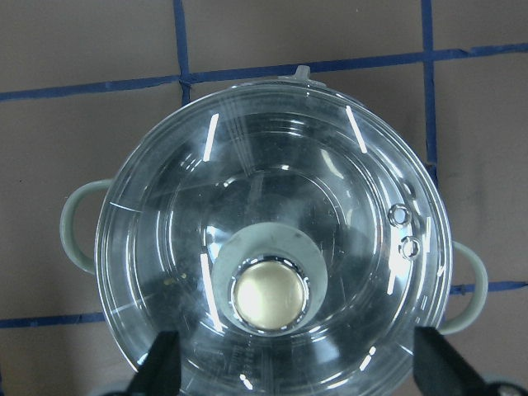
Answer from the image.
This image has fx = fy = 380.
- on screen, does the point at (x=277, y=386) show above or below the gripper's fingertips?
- The point at (x=277, y=386) appears below the gripper's fingertips in the image.
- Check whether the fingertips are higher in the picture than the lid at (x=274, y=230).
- No.
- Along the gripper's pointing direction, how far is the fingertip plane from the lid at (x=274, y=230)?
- Roughly 70 mm ahead of the tips.
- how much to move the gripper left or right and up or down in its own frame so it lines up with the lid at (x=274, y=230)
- Move 7 mm left and 33 mm up.
